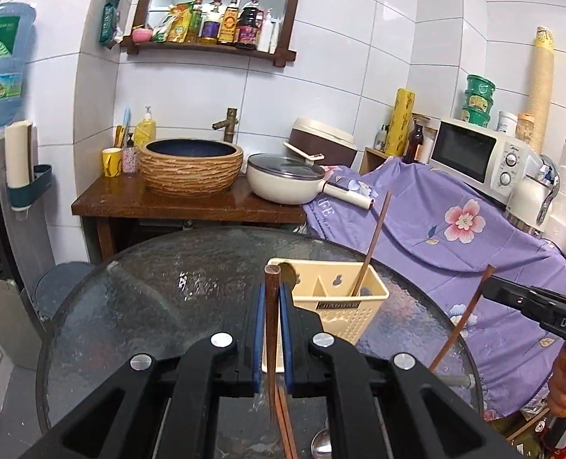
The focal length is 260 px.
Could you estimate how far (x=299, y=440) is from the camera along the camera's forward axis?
24.6 cm

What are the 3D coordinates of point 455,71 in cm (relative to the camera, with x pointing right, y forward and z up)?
(84.7, 89.1, 75.2)

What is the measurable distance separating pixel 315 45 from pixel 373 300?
1.205 meters

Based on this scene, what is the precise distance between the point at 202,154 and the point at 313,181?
490 millimetres

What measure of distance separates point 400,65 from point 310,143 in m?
0.819

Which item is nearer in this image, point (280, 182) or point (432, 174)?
point (280, 182)

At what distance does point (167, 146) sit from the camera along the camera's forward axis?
95.0cm

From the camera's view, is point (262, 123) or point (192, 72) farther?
point (262, 123)

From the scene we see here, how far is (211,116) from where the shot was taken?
3.496ft

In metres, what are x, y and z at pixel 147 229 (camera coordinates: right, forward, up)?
(-0.585, 1.028, -0.004)

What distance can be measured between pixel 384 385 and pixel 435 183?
41.78 inches

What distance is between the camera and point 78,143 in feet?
2.086

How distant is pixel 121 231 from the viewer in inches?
33.71

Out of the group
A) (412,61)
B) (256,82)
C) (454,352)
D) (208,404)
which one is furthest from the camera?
(412,61)

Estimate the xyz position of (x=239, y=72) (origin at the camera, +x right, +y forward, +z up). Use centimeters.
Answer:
(-18.7, 100.4, 69.7)

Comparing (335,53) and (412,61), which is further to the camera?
(412,61)

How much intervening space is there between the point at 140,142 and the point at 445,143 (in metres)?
1.318

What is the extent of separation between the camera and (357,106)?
1.229 m

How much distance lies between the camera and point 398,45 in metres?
1.096

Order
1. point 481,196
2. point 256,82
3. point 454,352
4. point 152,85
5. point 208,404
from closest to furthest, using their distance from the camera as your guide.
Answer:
point 208,404 → point 454,352 → point 481,196 → point 152,85 → point 256,82

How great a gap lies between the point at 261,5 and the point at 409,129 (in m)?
0.945

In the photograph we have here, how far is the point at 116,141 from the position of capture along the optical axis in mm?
922

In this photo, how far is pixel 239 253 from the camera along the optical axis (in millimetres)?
606
